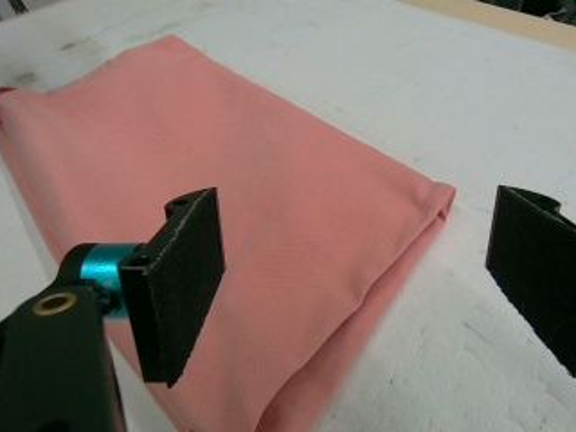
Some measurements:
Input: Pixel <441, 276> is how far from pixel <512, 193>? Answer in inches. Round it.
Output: About 4 in, straight-line.
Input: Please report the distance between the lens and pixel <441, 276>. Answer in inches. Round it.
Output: Roughly 7 in from the viewpoint.
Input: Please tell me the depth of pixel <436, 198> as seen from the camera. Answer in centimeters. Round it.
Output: 21 cm, roughly.
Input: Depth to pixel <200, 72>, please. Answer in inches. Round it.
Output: Looks like 14 in.
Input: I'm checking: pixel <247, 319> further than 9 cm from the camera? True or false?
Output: true
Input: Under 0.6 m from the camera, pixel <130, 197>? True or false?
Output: true
